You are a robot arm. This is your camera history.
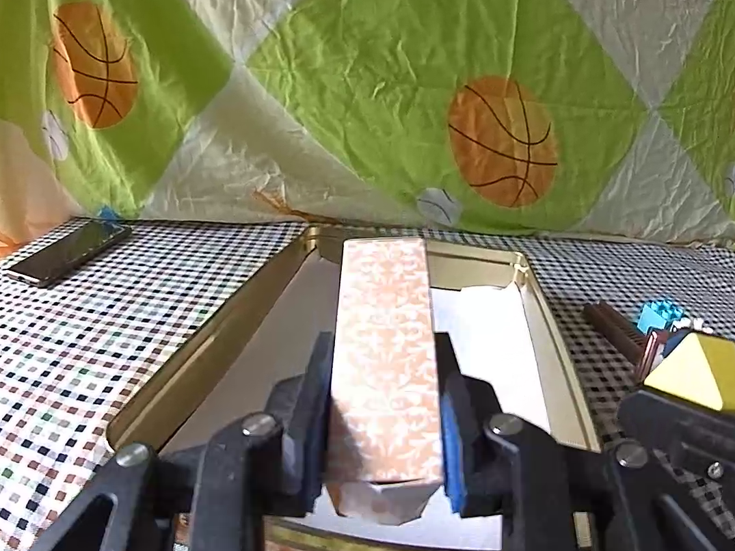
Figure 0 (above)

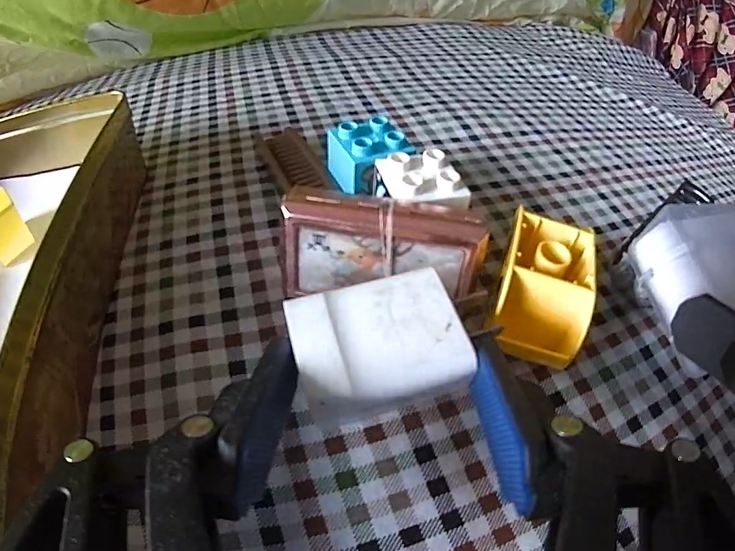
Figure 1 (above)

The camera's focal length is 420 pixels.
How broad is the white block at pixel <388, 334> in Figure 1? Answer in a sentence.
The white block at pixel <388, 334> in Figure 1 is approximately 4.6 cm in width.

